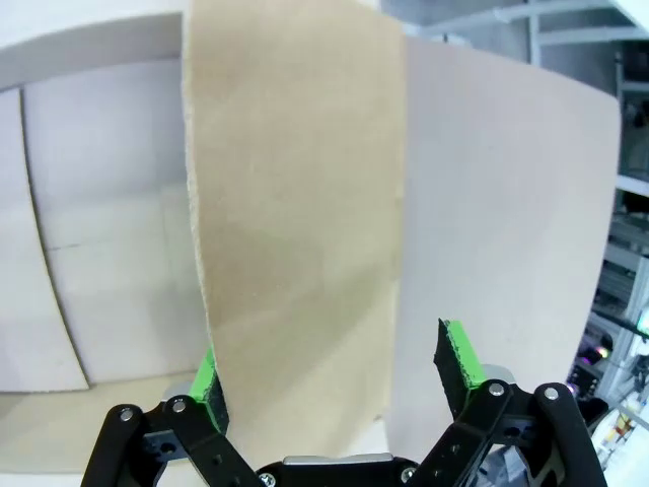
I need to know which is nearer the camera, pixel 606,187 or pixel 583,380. Pixel 606,187 is in front.
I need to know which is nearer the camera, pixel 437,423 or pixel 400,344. Pixel 400,344 is in front.
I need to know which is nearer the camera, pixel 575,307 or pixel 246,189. Pixel 246,189 is in front.
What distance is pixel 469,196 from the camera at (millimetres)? The camera is 329 mm from pixel 469,196.
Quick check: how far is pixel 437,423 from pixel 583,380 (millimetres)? 1527 mm or so.
